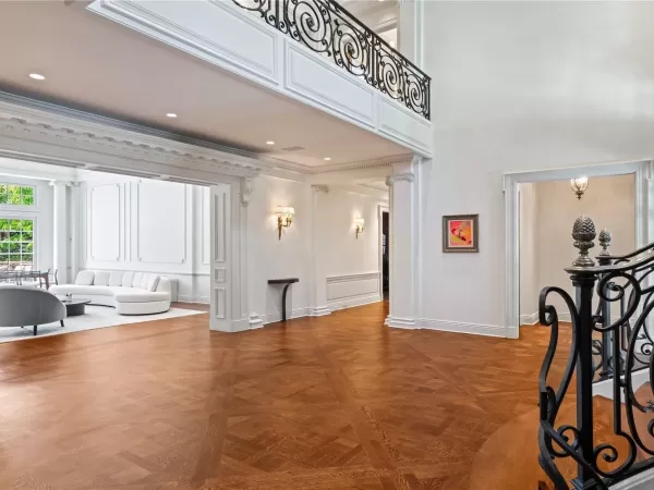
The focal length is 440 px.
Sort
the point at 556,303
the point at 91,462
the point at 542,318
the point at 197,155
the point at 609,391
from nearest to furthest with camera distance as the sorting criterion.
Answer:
1. the point at 542,318
2. the point at 91,462
3. the point at 609,391
4. the point at 197,155
5. the point at 556,303

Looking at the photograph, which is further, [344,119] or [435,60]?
[435,60]

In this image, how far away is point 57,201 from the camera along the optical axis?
12.6m

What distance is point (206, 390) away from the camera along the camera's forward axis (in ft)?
13.5

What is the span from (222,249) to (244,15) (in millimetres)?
4057

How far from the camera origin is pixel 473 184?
6.92m

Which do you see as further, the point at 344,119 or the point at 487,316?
the point at 487,316

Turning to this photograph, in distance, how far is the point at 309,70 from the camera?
4479mm

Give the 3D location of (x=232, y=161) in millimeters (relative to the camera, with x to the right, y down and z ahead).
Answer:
(-1418, -1259, 6737)

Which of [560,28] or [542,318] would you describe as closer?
[542,318]

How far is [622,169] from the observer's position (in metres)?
5.78

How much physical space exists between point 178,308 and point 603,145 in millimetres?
8439

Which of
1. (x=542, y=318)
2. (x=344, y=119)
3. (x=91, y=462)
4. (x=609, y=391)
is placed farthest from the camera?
(x=344, y=119)

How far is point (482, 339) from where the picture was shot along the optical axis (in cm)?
644

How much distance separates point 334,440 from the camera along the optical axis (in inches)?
118

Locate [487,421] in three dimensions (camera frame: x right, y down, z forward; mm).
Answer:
(1199, 1319, 3273)

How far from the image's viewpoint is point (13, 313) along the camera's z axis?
22.8 feet

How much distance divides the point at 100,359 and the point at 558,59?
7303mm

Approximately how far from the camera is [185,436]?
3.11m

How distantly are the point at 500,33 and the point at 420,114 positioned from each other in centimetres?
172

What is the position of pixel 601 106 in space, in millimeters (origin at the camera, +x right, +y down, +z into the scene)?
(3746, -1898, 5957)

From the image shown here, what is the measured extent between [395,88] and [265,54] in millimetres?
2866

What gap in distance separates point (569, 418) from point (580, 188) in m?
4.31
